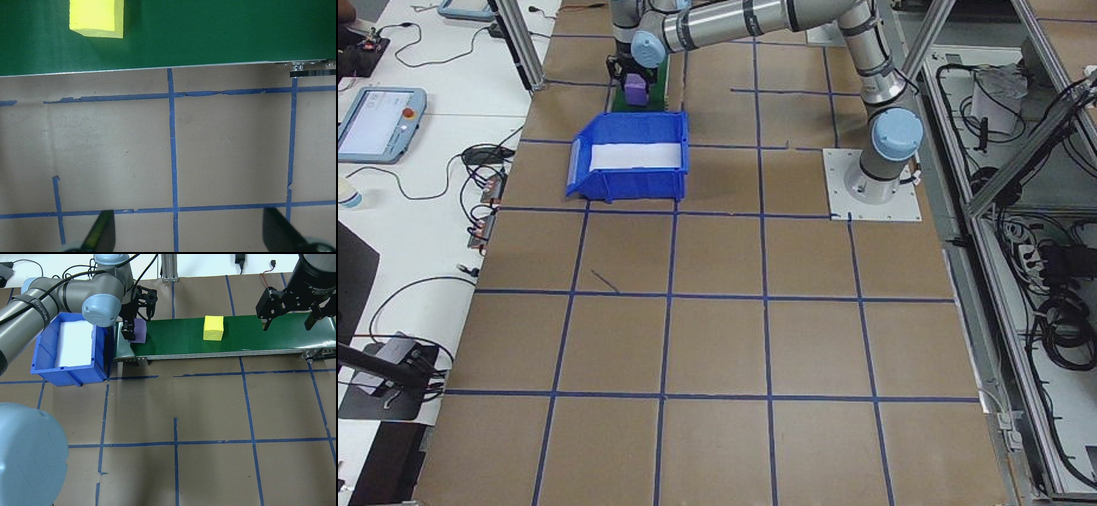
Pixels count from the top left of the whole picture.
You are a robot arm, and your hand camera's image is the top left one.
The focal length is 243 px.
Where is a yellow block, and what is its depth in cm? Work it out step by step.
Position in the image: (96, 19)
Edges: (69, 19), (123, 19)
Apparent size = 123 − 69 = 54 px
True size ≈ 7.6 cm
Distance = focal length × true size ÷ apparent size = 243 × 7.6 ÷ 54 = 34.2 cm
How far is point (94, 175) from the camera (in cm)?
50.3
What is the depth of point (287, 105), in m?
0.478
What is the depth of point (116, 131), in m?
0.487
